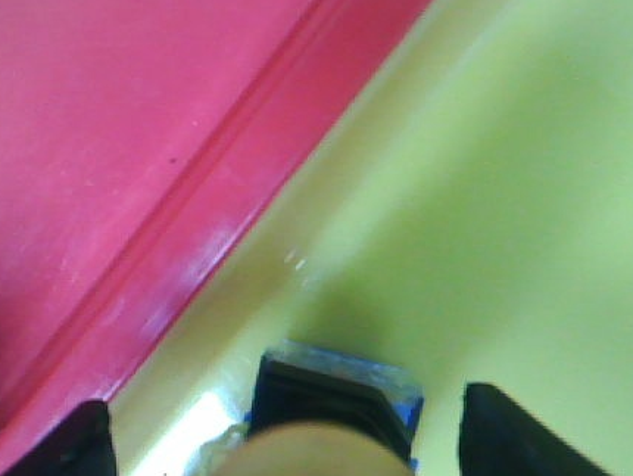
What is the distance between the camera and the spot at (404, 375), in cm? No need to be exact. 18
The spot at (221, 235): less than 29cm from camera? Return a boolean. True
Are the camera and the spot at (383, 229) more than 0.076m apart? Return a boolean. True
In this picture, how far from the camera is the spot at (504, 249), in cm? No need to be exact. 18
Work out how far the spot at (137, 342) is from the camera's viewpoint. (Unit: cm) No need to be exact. 15
